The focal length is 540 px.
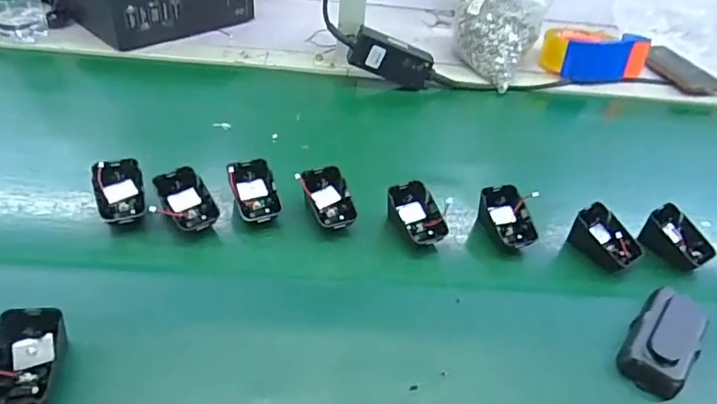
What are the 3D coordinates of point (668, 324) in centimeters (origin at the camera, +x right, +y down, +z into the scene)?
(26.7, 10.5, 46.2)

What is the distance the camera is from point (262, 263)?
0.506m

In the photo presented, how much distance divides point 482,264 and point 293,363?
217 millimetres

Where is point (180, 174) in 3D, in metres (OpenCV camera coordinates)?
(-0.178, -0.027, 0.535)

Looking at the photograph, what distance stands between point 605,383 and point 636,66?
59.5 centimetres

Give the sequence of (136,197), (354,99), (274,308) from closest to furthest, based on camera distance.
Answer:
(274,308) → (136,197) → (354,99)

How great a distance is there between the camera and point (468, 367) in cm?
43.6

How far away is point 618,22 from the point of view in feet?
3.360

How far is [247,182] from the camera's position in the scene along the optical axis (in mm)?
555

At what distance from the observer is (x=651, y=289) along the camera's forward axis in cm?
52.0

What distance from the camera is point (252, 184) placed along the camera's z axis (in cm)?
55.6

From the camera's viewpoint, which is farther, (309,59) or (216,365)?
(309,59)

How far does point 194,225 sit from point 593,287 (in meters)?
0.395

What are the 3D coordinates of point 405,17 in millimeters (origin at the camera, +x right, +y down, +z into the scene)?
(89, -348, 1009)

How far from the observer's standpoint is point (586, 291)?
522 millimetres

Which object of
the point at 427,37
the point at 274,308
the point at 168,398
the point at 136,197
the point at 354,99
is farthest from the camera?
the point at 427,37

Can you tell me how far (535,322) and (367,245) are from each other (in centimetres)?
17.3

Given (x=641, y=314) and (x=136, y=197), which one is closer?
(x=641, y=314)

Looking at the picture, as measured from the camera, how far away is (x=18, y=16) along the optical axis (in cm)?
76.1

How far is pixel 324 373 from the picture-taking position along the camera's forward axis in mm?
424

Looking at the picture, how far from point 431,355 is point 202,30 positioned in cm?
64.4

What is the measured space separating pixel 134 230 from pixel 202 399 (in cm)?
20.0

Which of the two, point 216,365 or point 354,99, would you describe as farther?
point 354,99
